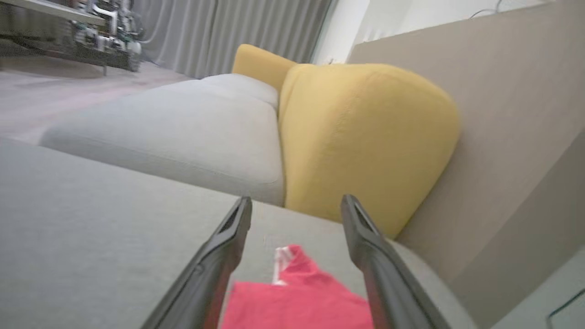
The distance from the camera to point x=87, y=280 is 18.4 centimeters.
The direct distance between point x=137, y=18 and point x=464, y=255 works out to 388.0 centimeters.
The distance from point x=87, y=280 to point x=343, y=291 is 24.3 centimeters.
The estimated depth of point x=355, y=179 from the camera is 44.8 centimeters.
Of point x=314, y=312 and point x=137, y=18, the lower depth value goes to point x=314, y=312.
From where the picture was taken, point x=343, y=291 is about 25.2 centimeters away.
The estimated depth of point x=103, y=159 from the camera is 45.1 centimeters.
